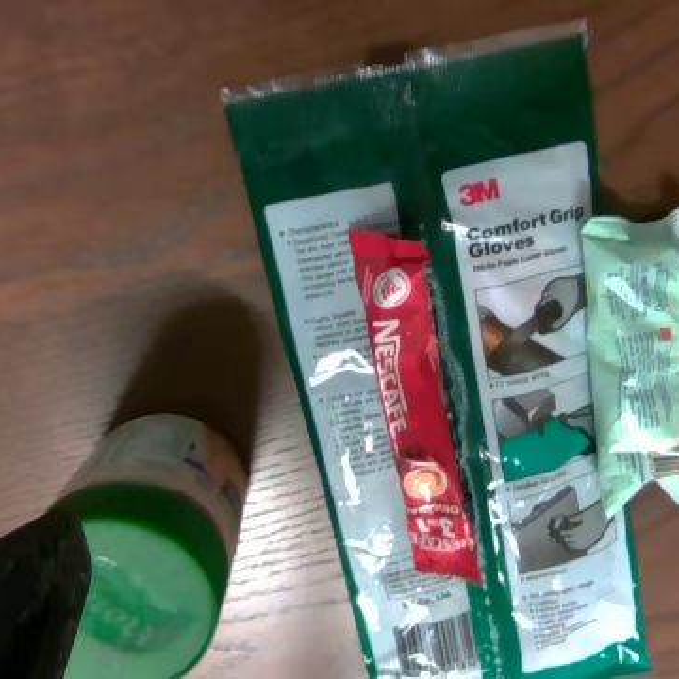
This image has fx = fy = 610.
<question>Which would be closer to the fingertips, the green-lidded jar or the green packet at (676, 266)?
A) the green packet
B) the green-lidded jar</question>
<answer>B</answer>
